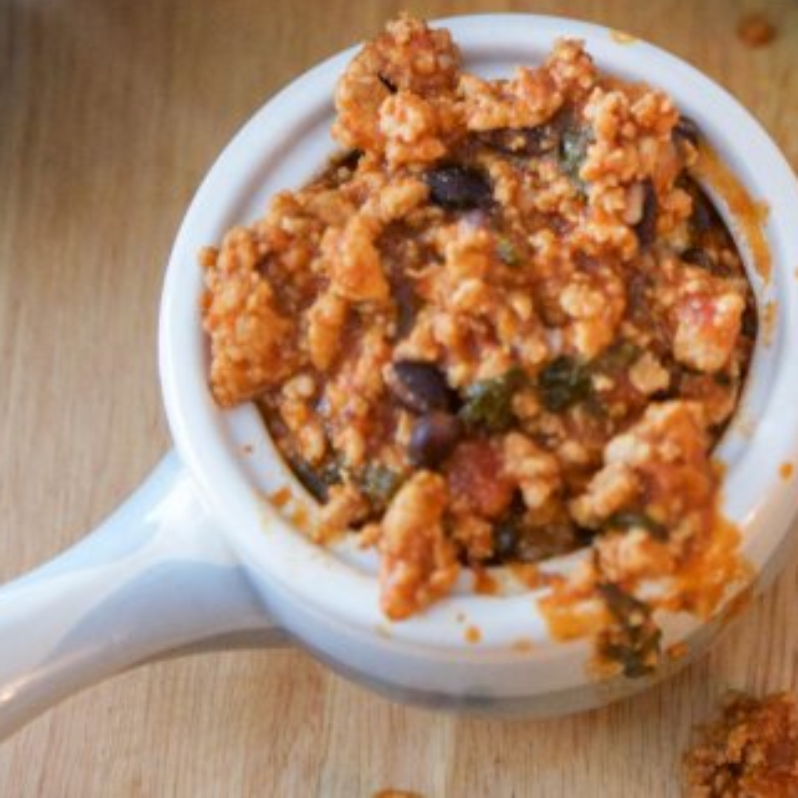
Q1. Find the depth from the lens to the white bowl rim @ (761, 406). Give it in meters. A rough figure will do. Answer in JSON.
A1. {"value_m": 0.58}

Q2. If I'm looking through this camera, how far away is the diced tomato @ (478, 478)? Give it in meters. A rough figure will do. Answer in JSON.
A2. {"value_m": 0.57}

